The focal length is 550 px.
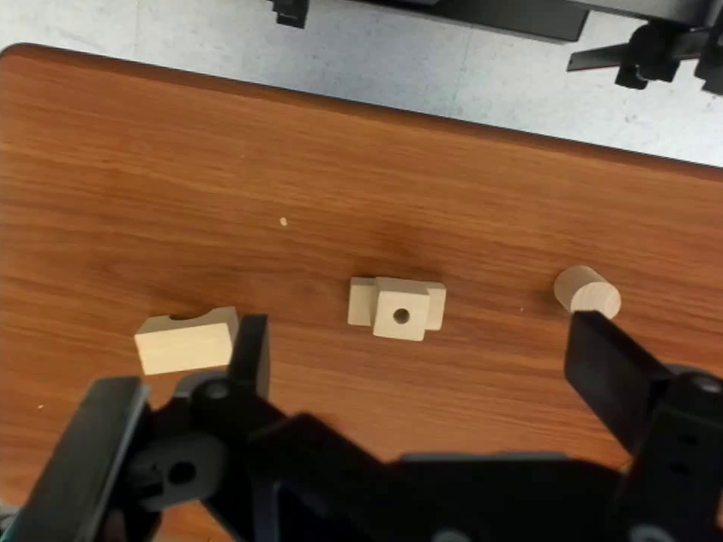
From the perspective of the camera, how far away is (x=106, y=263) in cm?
36.5

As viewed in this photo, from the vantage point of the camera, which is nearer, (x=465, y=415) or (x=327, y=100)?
(x=327, y=100)

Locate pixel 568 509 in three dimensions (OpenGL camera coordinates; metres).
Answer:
(0.032, -0.037, -0.088)

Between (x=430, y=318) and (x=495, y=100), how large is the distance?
845 mm

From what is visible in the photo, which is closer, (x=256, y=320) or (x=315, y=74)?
(x=256, y=320)

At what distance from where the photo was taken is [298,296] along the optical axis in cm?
37.2

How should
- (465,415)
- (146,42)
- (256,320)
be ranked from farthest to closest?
1. (146,42)
2. (465,415)
3. (256,320)

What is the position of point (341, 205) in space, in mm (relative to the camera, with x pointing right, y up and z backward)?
(-13, 42, -353)

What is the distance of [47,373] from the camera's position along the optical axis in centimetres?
39.0

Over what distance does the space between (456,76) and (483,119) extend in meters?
0.100

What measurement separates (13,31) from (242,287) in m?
1.072

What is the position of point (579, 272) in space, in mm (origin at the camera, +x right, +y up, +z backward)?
(137, -1, -358)

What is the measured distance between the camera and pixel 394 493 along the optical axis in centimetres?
7.8

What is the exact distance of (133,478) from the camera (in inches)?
3.89

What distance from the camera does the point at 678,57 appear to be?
36.3 cm

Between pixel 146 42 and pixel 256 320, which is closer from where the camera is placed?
pixel 256 320

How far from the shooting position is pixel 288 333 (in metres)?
0.380

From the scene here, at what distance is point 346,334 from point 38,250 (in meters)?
0.217

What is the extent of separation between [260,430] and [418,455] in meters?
0.340

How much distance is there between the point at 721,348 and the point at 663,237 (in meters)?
0.093

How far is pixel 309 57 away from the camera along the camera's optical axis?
1080mm

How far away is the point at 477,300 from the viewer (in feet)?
1.226

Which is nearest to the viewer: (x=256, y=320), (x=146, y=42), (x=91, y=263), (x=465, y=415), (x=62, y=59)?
(x=256, y=320)
